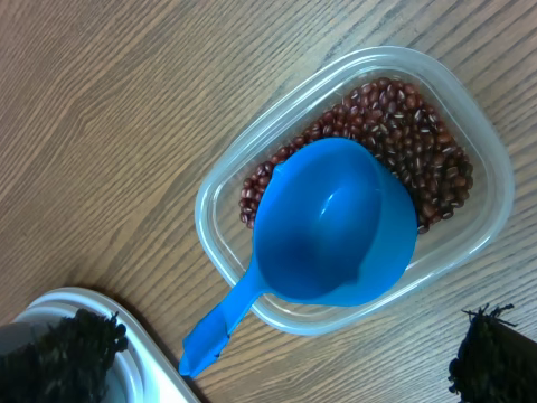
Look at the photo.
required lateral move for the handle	left
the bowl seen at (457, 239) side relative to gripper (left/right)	right
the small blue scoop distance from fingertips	13.4 centimetres
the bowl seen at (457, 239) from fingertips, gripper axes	8.3 centimetres right, 2.2 centimetres down, 8.6 centimetres forward
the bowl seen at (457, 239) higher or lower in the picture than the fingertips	higher
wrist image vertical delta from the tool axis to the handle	9.1 centimetres down
